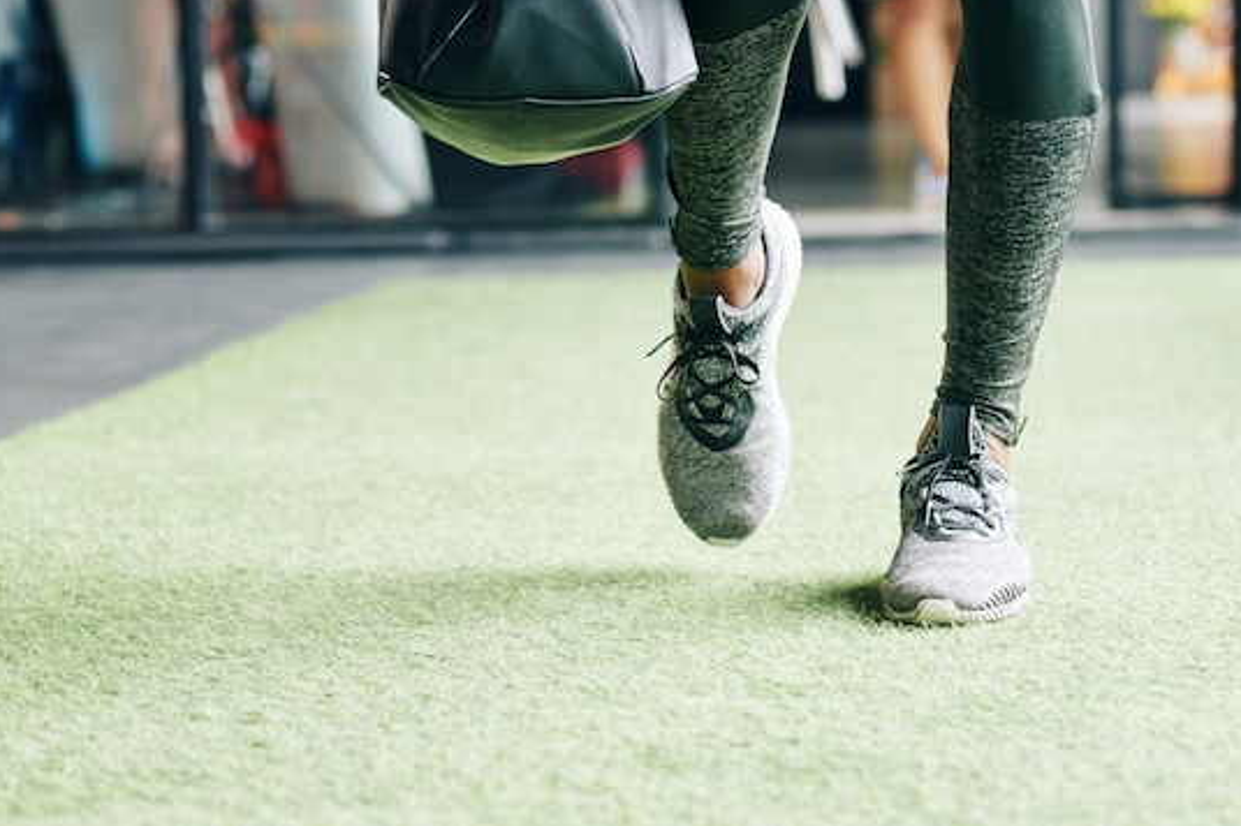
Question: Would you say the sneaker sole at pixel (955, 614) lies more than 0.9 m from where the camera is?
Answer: yes

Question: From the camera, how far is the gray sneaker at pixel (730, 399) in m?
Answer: 2.19 m

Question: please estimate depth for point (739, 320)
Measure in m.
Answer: 2.19 m

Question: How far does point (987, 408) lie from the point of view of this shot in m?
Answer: 2.15 m

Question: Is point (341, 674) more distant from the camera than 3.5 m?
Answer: no

